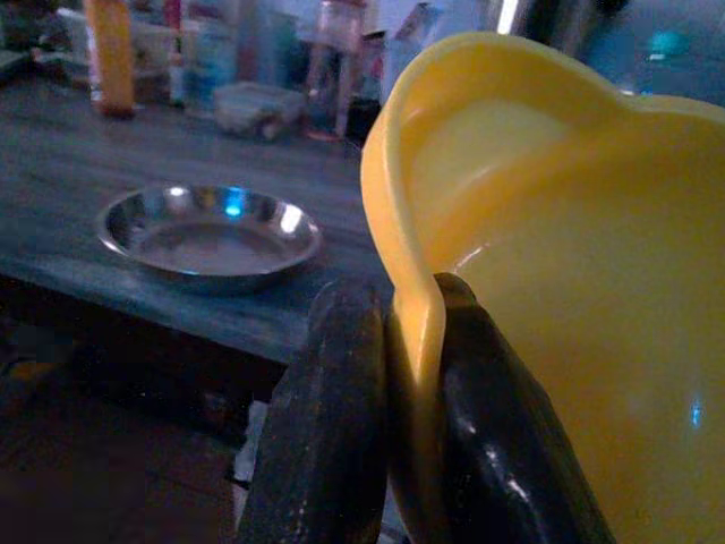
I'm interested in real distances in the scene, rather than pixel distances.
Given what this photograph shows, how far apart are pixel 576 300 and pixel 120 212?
0.33 meters

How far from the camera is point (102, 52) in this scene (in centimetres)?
60.1

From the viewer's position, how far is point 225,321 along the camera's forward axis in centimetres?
29.6

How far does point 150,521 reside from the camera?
0.84 m

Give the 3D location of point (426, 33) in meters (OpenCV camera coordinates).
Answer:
(0.091, -0.329, 0.653)

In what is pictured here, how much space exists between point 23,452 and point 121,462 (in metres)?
0.19

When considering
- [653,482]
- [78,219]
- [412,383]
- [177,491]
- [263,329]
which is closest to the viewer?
[412,383]

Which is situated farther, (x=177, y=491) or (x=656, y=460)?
(x=177, y=491)

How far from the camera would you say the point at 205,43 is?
2.306ft

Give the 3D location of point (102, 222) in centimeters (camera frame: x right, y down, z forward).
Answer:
(-18.4, -3.0, 32.4)

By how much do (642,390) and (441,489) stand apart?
96mm

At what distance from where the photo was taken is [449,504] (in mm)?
61

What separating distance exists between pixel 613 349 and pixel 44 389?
3.979 feet

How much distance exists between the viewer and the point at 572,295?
135mm

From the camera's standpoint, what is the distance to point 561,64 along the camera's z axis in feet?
0.35

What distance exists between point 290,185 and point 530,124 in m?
0.42

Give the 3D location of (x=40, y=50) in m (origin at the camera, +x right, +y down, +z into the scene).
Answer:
(-0.531, -0.352, 0.756)

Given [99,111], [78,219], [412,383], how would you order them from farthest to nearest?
[99,111]
[78,219]
[412,383]

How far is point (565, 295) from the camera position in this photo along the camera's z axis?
13.4cm

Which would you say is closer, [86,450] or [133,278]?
[133,278]

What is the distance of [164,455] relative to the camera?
3.136 ft

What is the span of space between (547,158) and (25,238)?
360 mm

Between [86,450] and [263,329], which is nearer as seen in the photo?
[263,329]
